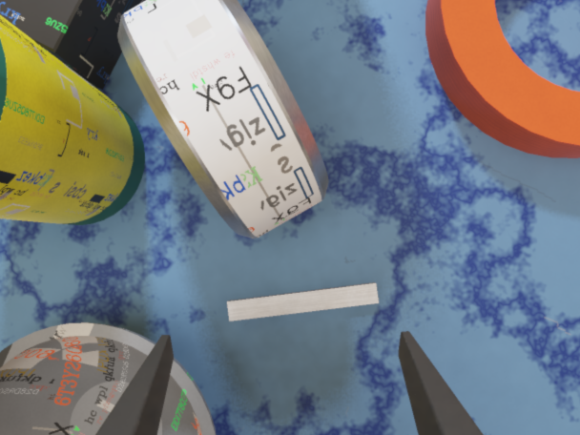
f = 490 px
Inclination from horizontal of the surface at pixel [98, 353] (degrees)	48
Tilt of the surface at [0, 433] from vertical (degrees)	36
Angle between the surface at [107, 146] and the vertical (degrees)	0
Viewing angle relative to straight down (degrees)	4
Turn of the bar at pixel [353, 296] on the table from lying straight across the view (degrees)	7
